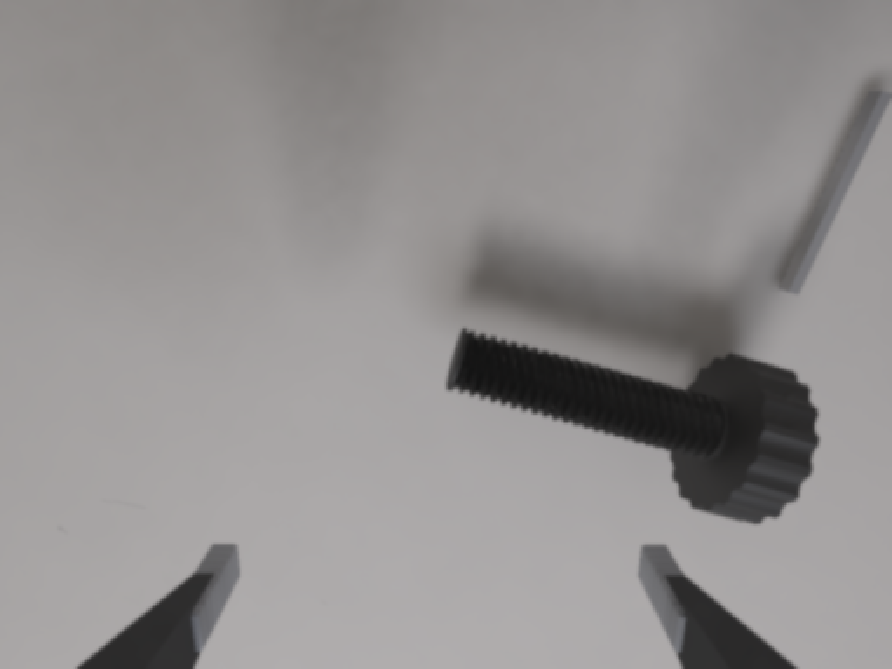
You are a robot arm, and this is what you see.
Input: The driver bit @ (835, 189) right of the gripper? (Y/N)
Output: Y
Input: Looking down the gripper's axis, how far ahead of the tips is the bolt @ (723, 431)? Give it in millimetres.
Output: About 30 mm along the axis.
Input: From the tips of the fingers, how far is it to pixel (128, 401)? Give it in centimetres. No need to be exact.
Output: I'd put it at 13 cm.
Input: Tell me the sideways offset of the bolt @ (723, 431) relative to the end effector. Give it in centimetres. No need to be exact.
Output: 8 cm to the right, more or less.
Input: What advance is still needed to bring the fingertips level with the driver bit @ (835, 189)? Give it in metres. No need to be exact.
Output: 0.06 m from the fingertips.
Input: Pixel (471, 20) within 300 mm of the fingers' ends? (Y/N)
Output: Y
